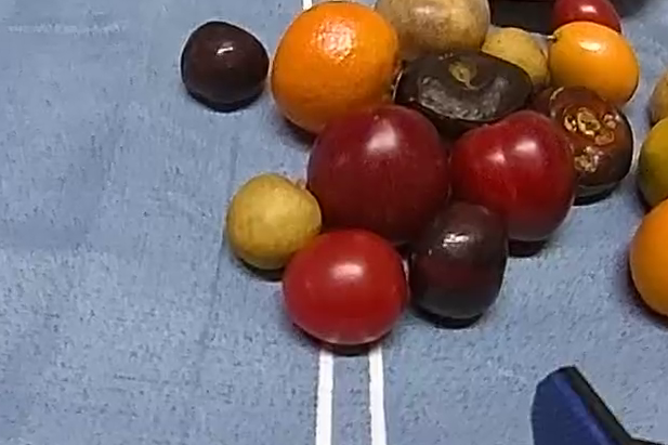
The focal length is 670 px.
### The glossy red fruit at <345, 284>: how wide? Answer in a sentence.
Measured across, the glossy red fruit at <345, 284> comes to 1.3 inches.

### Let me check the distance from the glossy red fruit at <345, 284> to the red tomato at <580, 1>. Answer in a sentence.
Measured point to point, the glossy red fruit at <345, 284> and the red tomato at <580, 1> are 6.8 inches apart.

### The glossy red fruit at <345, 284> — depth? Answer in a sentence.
Along the camera's viewing axis, the glossy red fruit at <345, 284> is 6.4 inches out.

